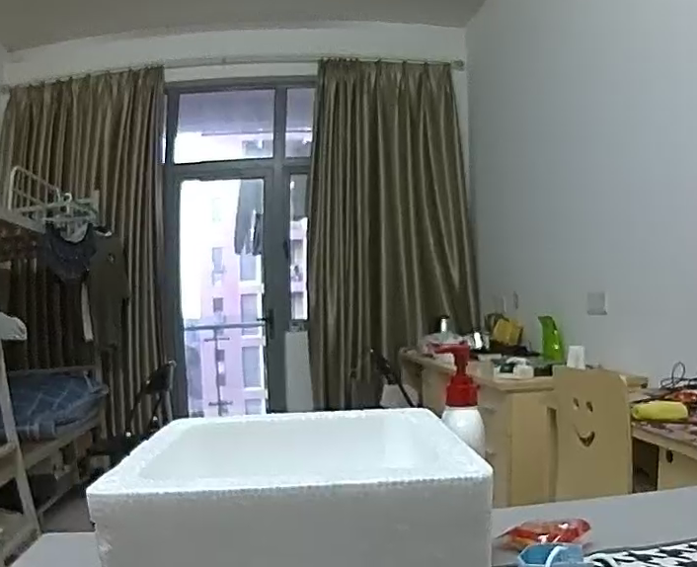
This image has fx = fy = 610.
**the depth at the spot at (276, 11)? (in centimeters) No need to be exact. Answer in JSON.**
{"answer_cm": 403}

**What is the distance between the camera and the spot at (200, 550)? (in centimeters) No need to be exact. Answer in JSON.**
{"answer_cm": 23}

**camera to the spot at (51, 443) distance pls
(in centimeters) No need to be exact. Answer in JSON.**
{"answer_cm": 275}

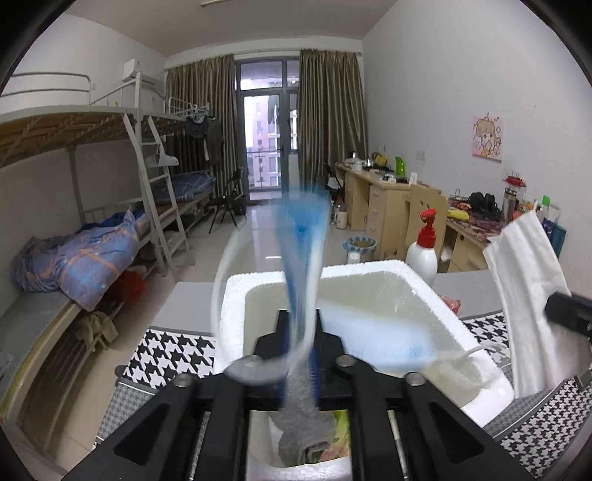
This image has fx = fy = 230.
**the depth at the spot at (148, 294)? (in centimeters) No need to be exact. Answer in JSON.**
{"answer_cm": 162}

**What is the distance between the camera and the spot at (316, 144)? (in centimeters) No need to be exact. Answer in JSON.**
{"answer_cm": 330}

**camera to the spot at (189, 266) distance pls
(in centimeters) No need to be exact. Answer in JSON.**
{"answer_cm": 204}

